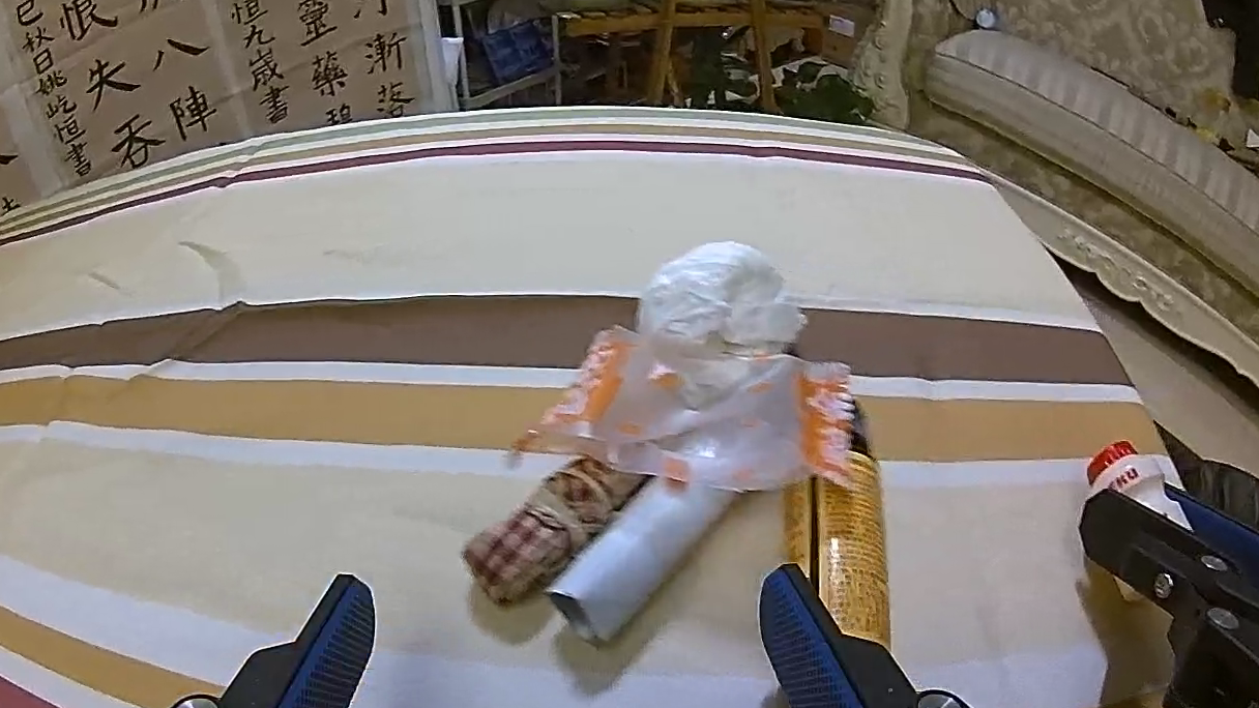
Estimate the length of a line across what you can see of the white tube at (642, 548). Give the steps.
Actual size ≈ 1.6 cm
Edge pixels: (613, 521), (670, 573)
Size in pixels = √((670 − 613)² + (573 − 521)²) = 77 px
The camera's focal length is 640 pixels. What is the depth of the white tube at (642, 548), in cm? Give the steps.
Distance = focal length × actual size ÷ size in pixels = 640 × 1.6 ÷ 77 = 13.3 cm
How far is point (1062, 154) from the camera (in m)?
0.960
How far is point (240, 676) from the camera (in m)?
0.080
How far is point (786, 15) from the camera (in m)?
0.978
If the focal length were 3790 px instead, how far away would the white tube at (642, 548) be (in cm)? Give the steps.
Distance = focal length × actual size ÷ size in pixels = 3790 × 1.6 ÷ 77 = 78.8 cm
